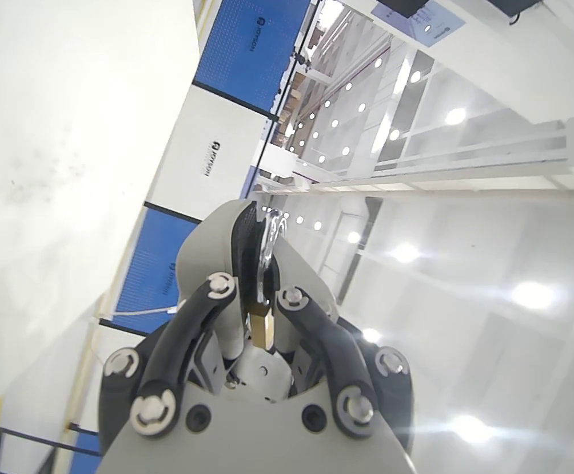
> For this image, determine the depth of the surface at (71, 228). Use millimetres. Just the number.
306
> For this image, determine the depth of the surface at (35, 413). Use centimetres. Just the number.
208.2
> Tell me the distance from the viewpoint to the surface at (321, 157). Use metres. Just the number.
10.175
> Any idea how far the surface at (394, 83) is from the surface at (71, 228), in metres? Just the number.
9.377
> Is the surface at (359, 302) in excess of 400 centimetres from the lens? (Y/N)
Y
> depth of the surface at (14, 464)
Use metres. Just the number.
1.898
